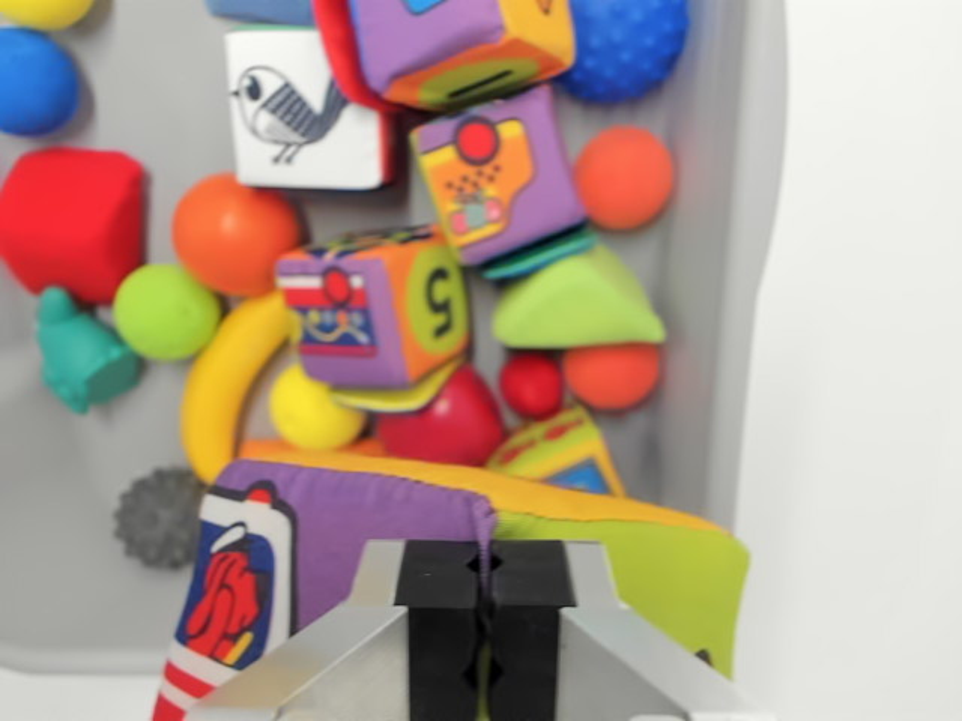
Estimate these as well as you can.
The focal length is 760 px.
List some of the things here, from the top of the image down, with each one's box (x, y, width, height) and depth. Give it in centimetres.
1. blue ball: [558, 0, 132, 104], 40.4 cm
2. colorful soft cube: [352, 0, 222, 110], 35.8 cm
3. gray plastic bin: [0, 0, 786, 673], 49.2 cm
4. white bird cube: [225, 26, 167, 165], 40.8 cm
5. blue ball: [0, 29, 80, 108], 42.4 cm
6. colorful soft cube: [412, 86, 174, 180], 41.1 cm
7. orange ball: [574, 126, 101, 104], 43.9 cm
8. red cube: [0, 149, 144, 156], 47.1 cm
9. orange ball: [173, 174, 128, 123], 44.0 cm
10. colorful soft cube: [278, 225, 192, 164], 41.8 cm
11. teal toy: [481, 227, 117, 54], 43.2 cm
12. green ball: [114, 264, 107, 96], 46.8 cm
13. teal toy: [36, 287, 105, 126], 47.0 cm
14. yellow toy banana: [180, 291, 112, 193], 50.5 cm
15. orange ball: [562, 344, 98, 66], 47.6 cm
16. yellow ball: [269, 364, 96, 87], 48.6 cm
17. colorful soft cube: [489, 406, 136, 91], 46.9 cm
18. gray spiky ball: [114, 469, 90, 100], 49.8 cm

